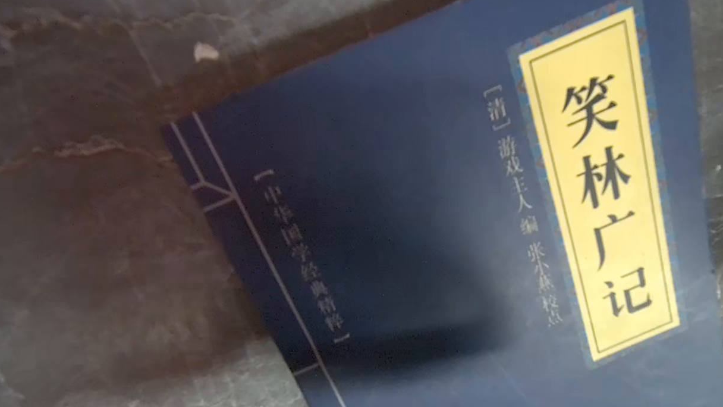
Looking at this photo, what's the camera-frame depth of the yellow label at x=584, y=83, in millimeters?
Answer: approximately 105 mm
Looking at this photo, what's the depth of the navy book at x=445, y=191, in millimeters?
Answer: approximately 108 mm
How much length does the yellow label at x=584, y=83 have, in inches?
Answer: approximately 3.6 in
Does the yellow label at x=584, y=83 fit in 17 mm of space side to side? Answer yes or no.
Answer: no
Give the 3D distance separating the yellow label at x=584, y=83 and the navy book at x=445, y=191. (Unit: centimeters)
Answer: approximately 4.5 cm
